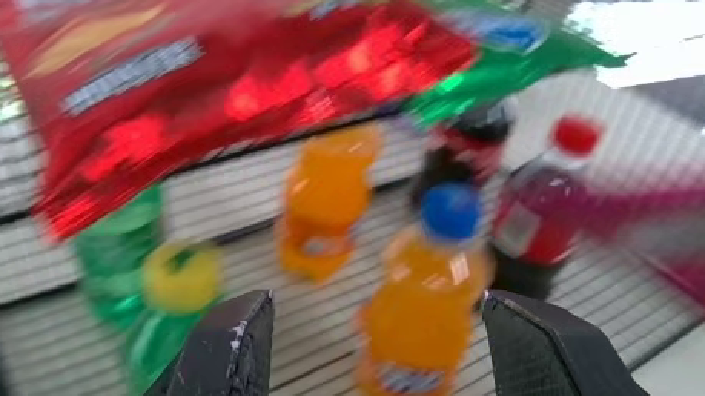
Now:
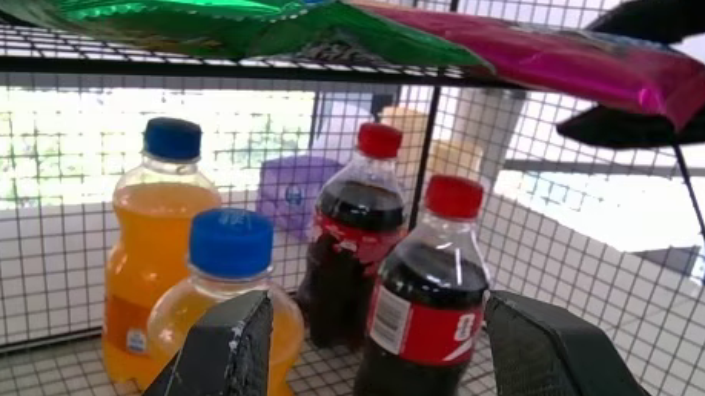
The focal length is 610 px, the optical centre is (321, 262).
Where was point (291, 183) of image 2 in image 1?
hidden
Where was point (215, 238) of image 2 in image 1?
[437, 217]
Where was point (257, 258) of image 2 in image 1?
[462, 227]
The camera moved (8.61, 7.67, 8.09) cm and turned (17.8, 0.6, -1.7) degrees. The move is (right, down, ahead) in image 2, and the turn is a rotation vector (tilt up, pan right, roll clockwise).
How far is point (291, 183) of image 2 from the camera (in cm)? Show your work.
Same point in image 1: hidden, so can't triangulate
Depth by eye: about 57.7 cm
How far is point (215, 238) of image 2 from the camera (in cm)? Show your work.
Same point in image 1: (437, 217)
Lens distortion: small
With the camera's turn undone = (437, 217) rotated by (-17.8, -0.6, 1.7) degrees = (432, 413)
Disparity in x = 432 - 215 = 217 px
Pixels from centre = 432 - 321 = 111 px
Depth = (focal length * move right - pixels from centre * move ahead) / disparity = (610 * 8.61 - 111 * 8.09) / 217 = (5252.1 - 897.99) / 217 = 4354.11 / 217 = 20.1 cm
